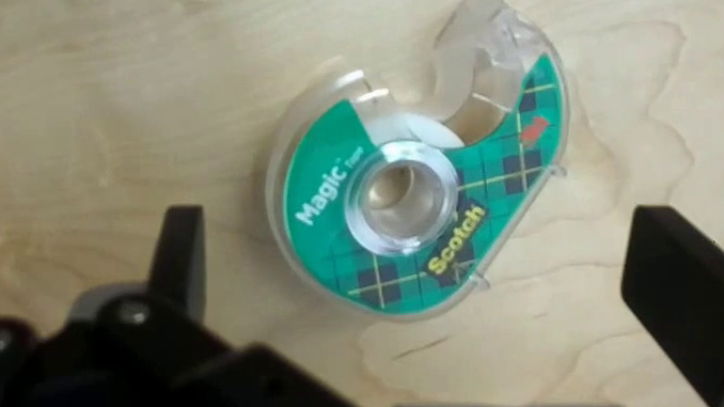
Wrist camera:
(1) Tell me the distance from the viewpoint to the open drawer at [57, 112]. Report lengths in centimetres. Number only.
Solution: 22
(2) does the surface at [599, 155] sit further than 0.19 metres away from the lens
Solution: yep
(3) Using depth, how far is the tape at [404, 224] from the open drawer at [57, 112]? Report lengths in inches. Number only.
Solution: 4
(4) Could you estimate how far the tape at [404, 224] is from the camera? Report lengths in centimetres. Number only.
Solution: 23
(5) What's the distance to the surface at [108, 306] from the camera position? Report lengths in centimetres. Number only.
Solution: 11
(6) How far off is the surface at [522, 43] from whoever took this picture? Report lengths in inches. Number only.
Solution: 9
